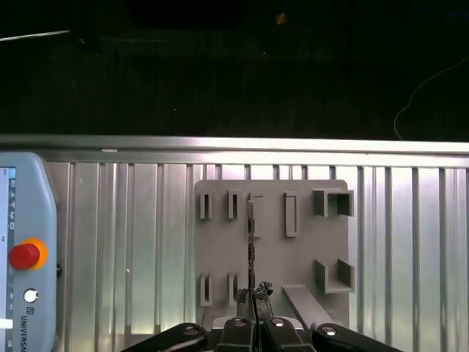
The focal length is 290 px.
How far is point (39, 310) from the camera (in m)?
0.343
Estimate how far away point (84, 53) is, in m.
1.162
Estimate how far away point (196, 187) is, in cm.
39.1
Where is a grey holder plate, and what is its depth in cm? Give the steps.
Location: (300, 215)
Edges: (197, 254), (347, 253)
Apparent span = sqrt((347 - 197)^2 + (254 - 253)^2) = 150 px
True span: about 20.3 cm
Distance = focal length * true span / apparent span = 290 * 20.3 / 150 = 39.2 cm
